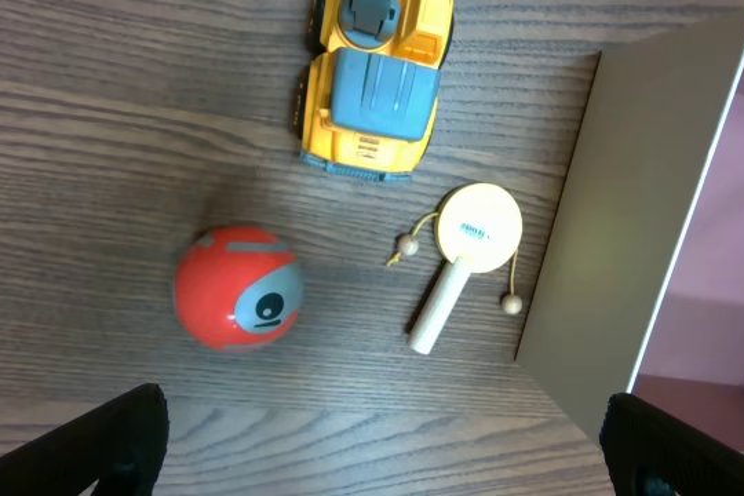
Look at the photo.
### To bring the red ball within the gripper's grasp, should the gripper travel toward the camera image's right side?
no

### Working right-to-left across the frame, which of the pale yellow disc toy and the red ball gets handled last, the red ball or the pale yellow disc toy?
the red ball

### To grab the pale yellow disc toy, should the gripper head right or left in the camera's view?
right

